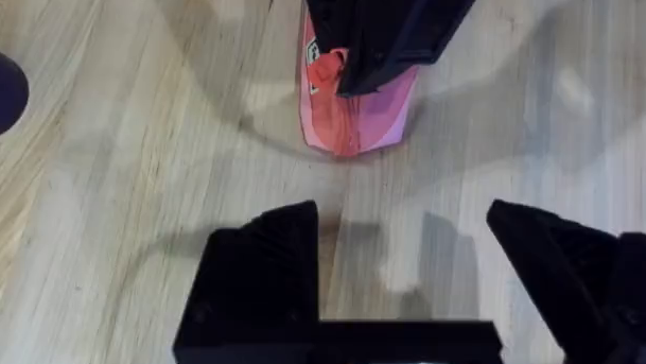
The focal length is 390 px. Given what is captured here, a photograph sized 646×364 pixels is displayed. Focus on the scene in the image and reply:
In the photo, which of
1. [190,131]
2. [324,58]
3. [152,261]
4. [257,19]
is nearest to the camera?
[324,58]

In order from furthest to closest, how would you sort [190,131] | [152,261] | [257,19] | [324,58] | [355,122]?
1. [257,19]
2. [190,131]
3. [152,261]
4. [355,122]
5. [324,58]

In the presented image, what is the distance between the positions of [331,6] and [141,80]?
0.18m

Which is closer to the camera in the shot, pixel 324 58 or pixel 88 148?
pixel 324 58

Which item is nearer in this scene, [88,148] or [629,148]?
[88,148]

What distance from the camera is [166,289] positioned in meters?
0.28

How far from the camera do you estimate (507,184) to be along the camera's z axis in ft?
1.03

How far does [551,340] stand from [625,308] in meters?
0.18

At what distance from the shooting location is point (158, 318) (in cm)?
27.5

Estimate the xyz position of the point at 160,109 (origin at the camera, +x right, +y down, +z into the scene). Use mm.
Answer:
(-129, -57, 305)

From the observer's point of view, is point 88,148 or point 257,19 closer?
point 88,148

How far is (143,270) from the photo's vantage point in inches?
11.04

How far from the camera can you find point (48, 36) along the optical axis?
310 millimetres

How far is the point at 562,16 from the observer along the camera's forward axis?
0.35 m

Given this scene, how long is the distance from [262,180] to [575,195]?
0.830 ft

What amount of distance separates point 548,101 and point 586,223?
0.345 feet

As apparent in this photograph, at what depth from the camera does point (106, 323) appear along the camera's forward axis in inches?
10.69

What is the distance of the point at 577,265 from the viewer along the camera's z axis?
0.17 m

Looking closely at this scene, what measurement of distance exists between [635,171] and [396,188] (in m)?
0.20

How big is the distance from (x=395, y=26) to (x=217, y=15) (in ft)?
0.72

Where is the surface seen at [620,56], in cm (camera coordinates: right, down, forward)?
(26.2, -11.0, 34.6)

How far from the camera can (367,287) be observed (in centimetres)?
29.0

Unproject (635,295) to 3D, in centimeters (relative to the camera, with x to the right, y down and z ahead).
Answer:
(11.7, 4.2, 14.6)
